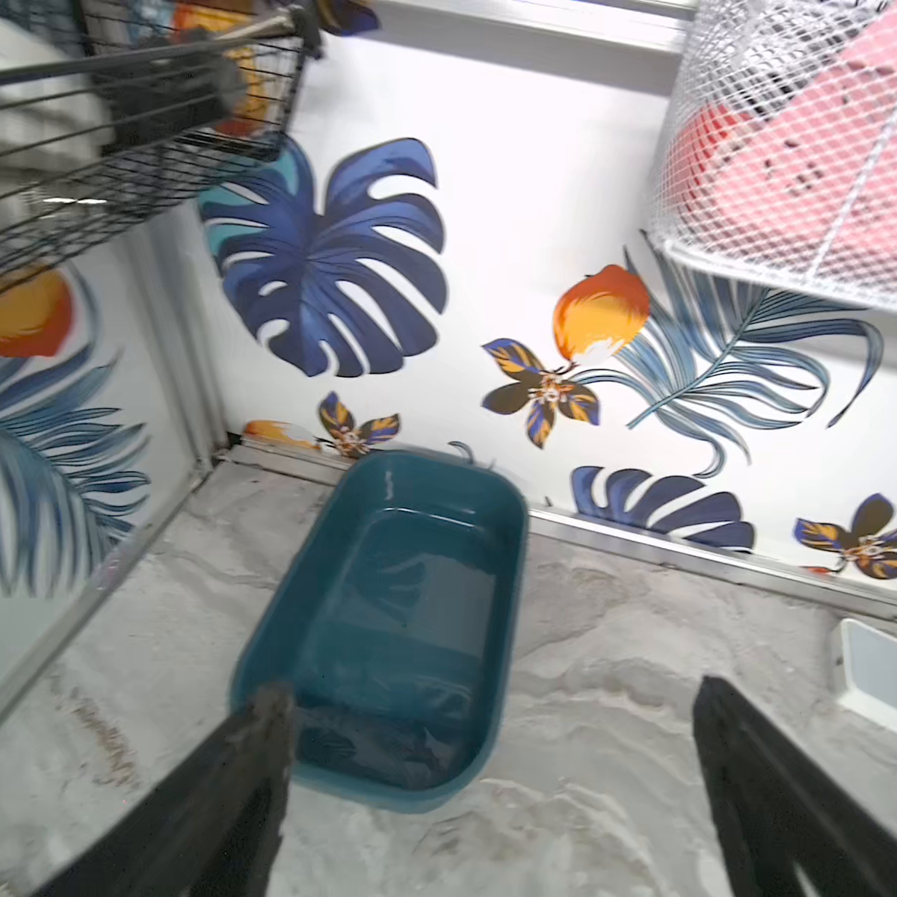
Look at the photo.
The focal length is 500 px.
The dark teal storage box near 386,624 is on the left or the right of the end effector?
Left
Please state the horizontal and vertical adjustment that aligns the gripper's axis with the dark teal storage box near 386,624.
Left: 8.9 centimetres, down: 22.6 centimetres
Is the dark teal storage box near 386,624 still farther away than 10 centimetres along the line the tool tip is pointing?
Yep
